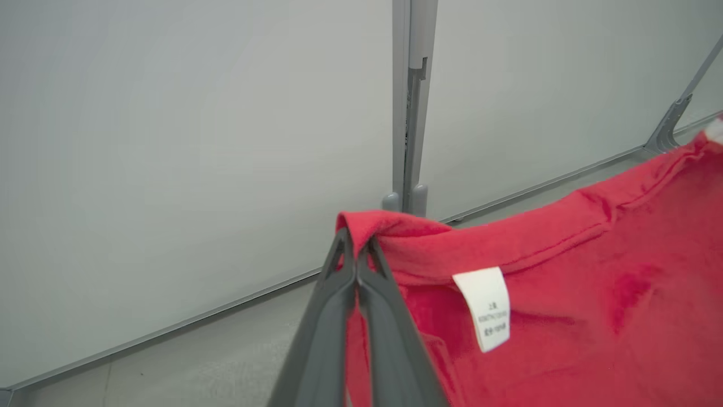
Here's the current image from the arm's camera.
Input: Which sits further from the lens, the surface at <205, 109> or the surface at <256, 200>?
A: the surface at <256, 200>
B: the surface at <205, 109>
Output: A
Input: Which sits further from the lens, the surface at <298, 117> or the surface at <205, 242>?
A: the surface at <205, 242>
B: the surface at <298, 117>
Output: A
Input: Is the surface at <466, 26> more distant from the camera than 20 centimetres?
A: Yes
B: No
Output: A
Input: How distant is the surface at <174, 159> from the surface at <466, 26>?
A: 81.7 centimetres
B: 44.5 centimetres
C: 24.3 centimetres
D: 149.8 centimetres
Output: B
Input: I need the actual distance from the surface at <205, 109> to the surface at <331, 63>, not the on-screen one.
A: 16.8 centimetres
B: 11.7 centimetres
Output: A
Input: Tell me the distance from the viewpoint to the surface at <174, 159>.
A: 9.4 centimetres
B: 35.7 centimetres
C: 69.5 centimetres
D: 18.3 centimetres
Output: B
